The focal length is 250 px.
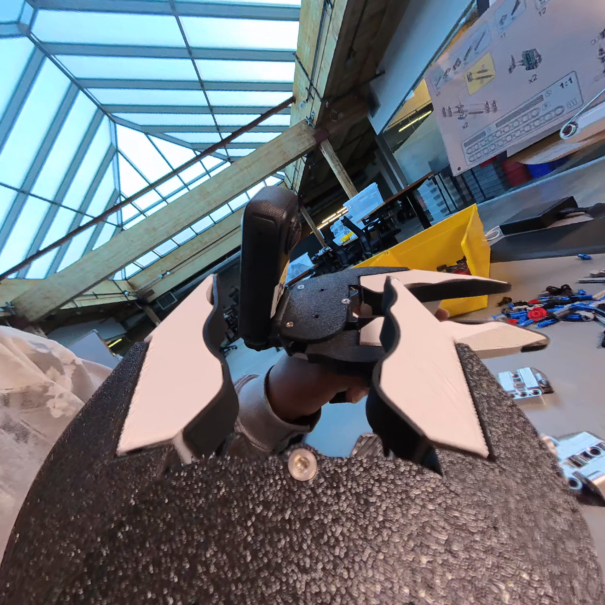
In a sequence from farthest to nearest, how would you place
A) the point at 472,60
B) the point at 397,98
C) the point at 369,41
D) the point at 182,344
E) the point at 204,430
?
the point at 397,98
the point at 369,41
the point at 472,60
the point at 182,344
the point at 204,430

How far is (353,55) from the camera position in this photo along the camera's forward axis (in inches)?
165.25

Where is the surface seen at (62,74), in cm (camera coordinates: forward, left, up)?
(379.5, 358.3, 340.8)

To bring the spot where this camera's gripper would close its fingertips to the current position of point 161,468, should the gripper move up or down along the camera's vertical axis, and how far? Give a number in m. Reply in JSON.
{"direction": "down", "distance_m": 0.050}

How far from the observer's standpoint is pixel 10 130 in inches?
143.57

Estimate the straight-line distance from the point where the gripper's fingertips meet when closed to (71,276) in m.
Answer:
6.426

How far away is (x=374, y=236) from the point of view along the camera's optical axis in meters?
3.952

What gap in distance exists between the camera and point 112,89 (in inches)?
171.54

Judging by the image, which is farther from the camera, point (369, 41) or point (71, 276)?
point (71, 276)

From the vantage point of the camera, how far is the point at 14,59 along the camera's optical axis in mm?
3270

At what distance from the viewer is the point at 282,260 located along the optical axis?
151 mm

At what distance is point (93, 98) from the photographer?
4.356 metres

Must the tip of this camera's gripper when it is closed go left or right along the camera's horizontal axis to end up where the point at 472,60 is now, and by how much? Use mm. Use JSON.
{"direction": "right", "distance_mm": 180}

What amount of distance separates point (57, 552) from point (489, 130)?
41.5 cm

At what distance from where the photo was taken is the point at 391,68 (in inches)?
176.43

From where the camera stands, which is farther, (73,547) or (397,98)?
(397,98)

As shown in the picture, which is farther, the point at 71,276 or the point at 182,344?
the point at 71,276

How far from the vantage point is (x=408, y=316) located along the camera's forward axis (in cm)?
10.2

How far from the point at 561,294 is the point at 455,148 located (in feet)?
0.702

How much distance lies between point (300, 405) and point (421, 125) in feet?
20.048

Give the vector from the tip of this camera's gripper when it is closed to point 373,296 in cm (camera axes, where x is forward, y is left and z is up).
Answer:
(4.1, -5.4, -1.0)

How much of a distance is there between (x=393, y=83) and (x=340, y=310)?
20.203 feet

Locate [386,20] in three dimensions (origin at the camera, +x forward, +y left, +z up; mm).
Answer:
(3885, -1281, 4324)

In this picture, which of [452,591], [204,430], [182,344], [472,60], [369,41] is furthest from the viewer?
[369,41]

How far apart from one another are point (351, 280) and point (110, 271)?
19.866ft

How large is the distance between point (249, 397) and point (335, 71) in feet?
18.621

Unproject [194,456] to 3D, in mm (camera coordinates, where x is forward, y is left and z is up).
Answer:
(65, 28, -39)
